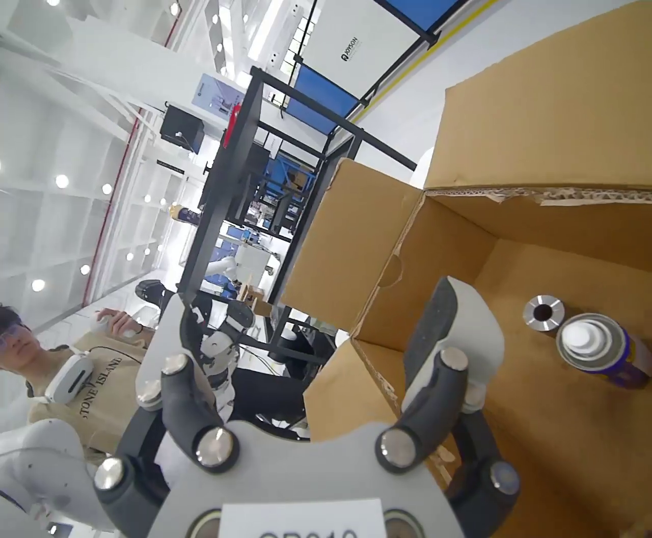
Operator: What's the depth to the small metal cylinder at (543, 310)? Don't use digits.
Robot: Twenty-seven centimetres
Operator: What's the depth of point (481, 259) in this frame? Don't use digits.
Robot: Thirty-eight centimetres
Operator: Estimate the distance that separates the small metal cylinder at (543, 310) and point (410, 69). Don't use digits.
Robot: Two hundred eighty-six centimetres
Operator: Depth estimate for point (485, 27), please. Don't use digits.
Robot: One hundred thirty-nine centimetres
